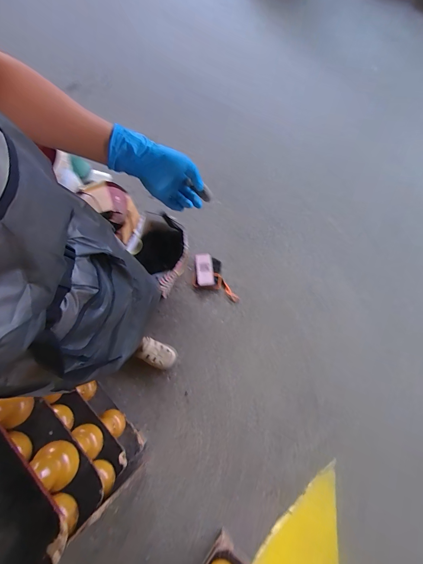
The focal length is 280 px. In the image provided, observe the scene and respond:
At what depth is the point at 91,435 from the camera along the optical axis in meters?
0.853

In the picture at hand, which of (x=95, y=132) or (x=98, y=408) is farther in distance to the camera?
(x=98, y=408)

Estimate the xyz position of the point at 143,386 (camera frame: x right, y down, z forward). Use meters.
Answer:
(-0.302, 0.468, 1.249)

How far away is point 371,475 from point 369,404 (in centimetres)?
68.2

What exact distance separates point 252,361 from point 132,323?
27.76 inches

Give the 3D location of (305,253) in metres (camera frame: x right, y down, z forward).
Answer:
(0.489, -0.149, 1.455)

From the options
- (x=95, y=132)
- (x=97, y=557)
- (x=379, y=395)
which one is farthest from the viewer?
(x=379, y=395)

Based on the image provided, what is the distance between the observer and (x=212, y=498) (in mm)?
1171

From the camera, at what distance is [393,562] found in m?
1.395

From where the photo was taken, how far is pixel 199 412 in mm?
1204

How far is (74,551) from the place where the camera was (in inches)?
42.22

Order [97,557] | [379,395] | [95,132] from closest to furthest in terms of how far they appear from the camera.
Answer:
1. [95,132]
2. [97,557]
3. [379,395]

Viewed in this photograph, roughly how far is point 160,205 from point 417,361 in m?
1.546

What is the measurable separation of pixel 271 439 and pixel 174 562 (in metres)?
0.587

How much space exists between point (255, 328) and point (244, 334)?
6.2cm

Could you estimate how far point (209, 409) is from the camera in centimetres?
120.5

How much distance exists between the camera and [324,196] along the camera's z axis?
1616 mm

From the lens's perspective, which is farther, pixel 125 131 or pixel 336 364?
pixel 336 364

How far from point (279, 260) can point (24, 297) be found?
1.296m

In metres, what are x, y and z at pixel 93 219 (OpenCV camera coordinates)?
(-0.187, -0.098, 0.443)

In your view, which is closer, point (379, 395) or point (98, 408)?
point (98, 408)

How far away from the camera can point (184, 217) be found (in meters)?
1.476

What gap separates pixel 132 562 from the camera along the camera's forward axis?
3.608 ft
